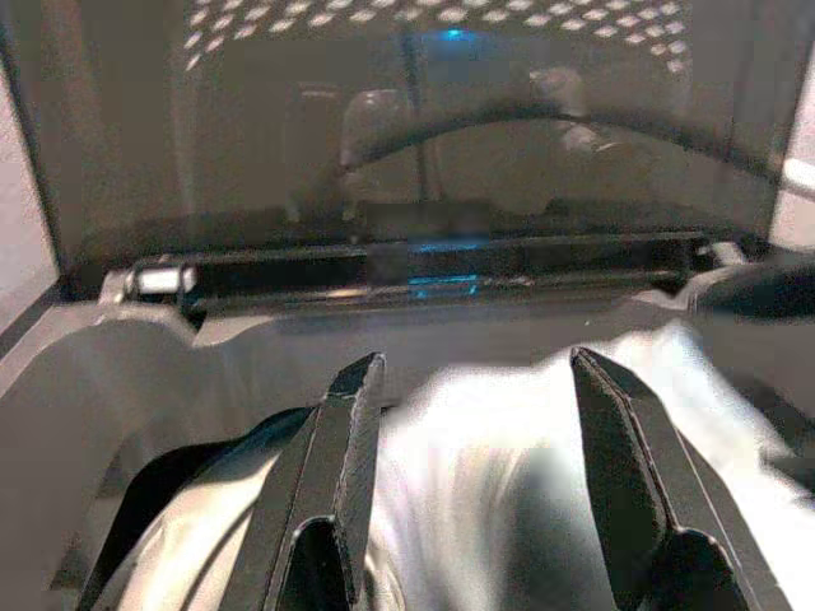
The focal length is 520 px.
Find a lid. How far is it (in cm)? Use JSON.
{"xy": [194, 126], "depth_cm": 27.1}
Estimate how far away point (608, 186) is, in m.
0.335
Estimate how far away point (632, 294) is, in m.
0.325
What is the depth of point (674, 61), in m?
0.308
